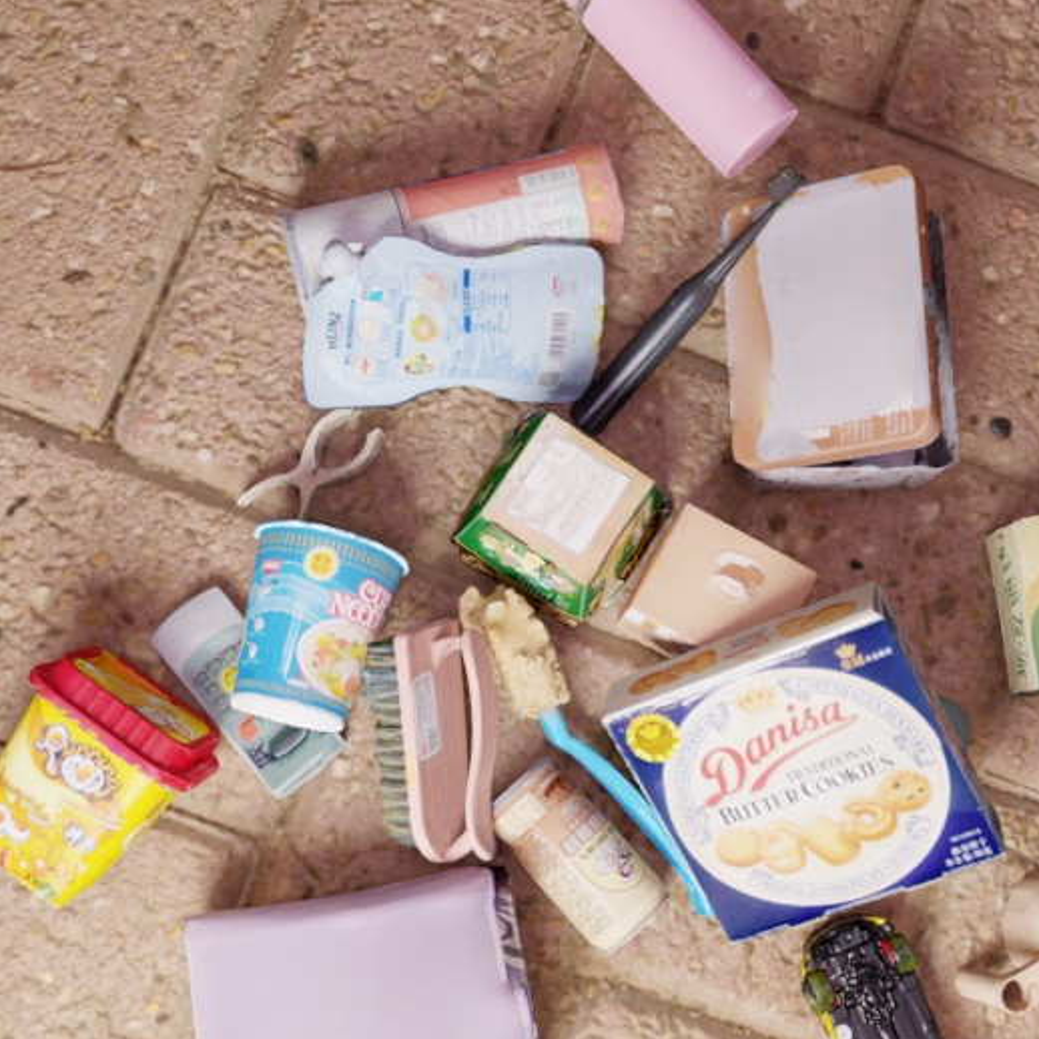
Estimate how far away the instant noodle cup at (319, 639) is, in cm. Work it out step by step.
Opposite edges: (342, 529), (286, 725)
Physical size across the view ≈ 12.4 cm
Size in the image = √((342 − 286)² + (725 − 529)²) = 204 px
Focal length ≈ 1840 px
Distance from the camera = focal length × physical size / size in the image = 1840 × 12.4 / 204 = 111.8 cm
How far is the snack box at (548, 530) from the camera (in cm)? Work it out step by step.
Opposite edges: (485, 473), (635, 572)
Physical size across the view ≈ 11.2 cm
Size in the image = √((635 − 485)² + (572 − 473)²) = 180 px
Distance from the camera = focal length × physical size / size in the image = 1840 × 11.2 / 180 = 114.5 cm
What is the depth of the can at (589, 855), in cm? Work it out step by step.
Opposite edges: (511, 783), (641, 930)
Physical size across the view ≈ 12.1 cm
Size in the image = √((641 − 511)² + (930 − 783)²) = 196 px
Distance from the camera = focal length × physical size / size in the image = 1840 × 12.1 / 196 = 113.6 cm
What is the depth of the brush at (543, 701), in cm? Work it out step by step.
Opposite edges: (499, 587), (697, 914)
Physical size across the view ≈ 23.8 cm
Size in the image = √((697 − 499)² + (914 − 587)²) = 382 px
Distance from the camera = focal length × physical size / size in the image = 1840 × 23.8 / 382 = 114.6 cm
